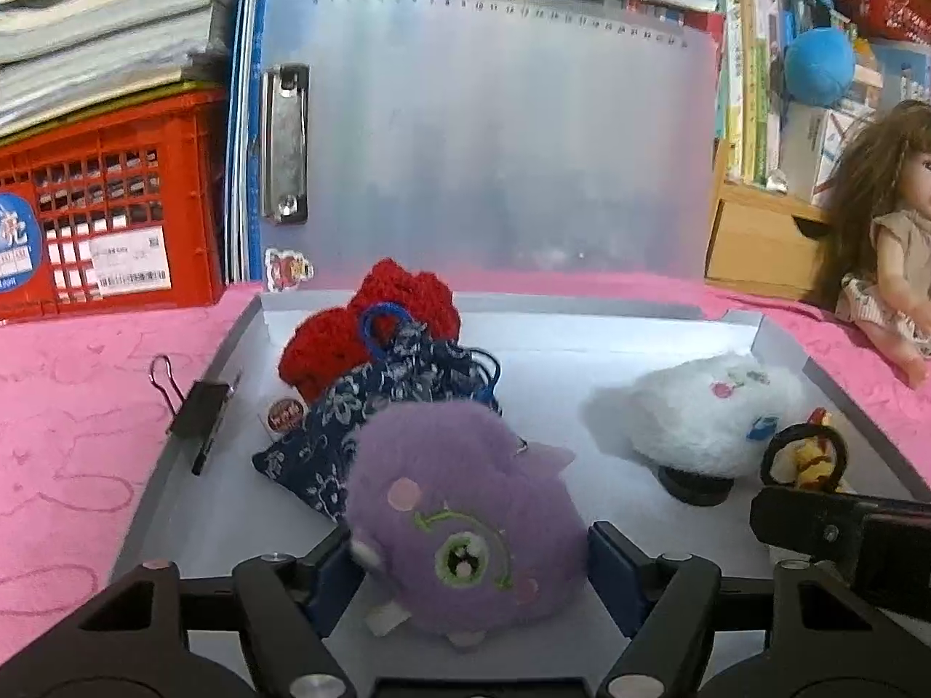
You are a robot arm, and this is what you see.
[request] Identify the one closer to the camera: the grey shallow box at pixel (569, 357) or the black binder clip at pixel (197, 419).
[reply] the black binder clip
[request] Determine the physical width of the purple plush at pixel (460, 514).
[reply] 2.5 inches
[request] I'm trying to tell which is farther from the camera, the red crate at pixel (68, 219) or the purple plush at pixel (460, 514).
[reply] the red crate
